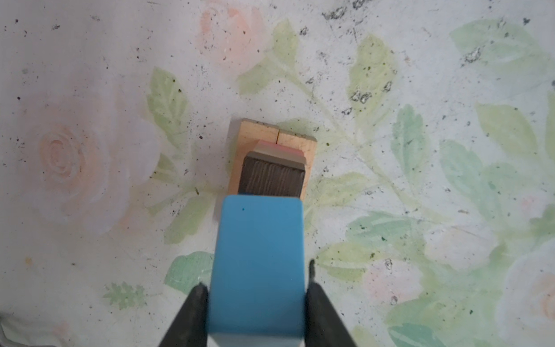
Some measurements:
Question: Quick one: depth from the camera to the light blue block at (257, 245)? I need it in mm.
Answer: ~93 millimeters

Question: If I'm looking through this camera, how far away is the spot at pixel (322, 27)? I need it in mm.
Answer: ~184 millimeters

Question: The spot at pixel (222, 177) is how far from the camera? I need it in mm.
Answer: ~211 millimeters

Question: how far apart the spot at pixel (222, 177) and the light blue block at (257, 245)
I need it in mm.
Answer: ~124 millimeters

